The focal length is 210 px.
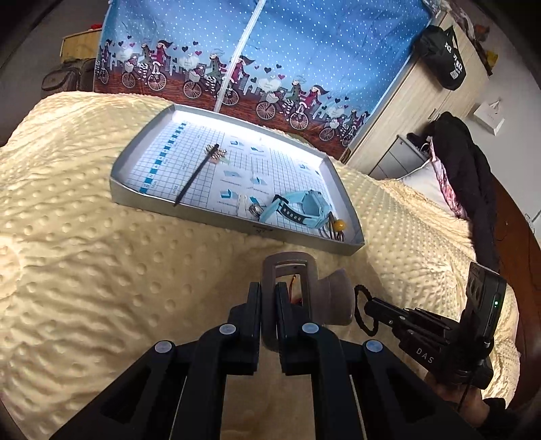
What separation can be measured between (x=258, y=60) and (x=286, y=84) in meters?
0.173

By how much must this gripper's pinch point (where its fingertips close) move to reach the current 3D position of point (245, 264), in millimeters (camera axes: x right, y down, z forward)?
(-24, -4, 92)

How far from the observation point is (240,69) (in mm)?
681

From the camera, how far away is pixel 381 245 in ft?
1.170

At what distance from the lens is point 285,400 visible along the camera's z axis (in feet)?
0.419

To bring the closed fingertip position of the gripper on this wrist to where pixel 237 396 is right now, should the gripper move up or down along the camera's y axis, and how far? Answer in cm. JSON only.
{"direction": "down", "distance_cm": 8.2}

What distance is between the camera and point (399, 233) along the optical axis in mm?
382

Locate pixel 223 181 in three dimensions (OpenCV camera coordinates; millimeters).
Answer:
(-63, -77, 285)

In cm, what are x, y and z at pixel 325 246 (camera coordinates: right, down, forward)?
(8.1, 1.5, 28.0)

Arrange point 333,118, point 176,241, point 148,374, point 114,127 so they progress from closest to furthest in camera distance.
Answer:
point 148,374, point 176,241, point 114,127, point 333,118

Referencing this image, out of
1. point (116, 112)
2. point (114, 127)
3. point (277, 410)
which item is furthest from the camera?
point (116, 112)

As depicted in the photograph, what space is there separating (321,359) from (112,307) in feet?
0.518

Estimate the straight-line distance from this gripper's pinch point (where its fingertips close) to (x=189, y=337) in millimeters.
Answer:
87

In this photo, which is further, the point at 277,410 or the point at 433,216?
the point at 433,216

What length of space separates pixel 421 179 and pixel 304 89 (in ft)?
2.235

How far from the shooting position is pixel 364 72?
27.42 inches

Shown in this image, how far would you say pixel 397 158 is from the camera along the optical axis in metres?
1.059

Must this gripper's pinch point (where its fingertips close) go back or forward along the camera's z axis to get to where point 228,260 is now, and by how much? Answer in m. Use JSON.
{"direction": "forward", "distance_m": 0.086}

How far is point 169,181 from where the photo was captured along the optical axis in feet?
0.797

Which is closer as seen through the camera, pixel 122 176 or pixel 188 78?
pixel 122 176

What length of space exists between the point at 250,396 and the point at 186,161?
298 mm

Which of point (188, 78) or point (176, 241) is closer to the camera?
point (176, 241)

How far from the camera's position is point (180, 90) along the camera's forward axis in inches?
29.12

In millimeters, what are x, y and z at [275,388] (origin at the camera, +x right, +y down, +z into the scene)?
(6, 122, 135)

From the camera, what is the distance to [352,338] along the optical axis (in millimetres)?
208

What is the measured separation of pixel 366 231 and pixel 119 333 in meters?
0.399

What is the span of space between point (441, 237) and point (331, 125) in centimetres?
77.5
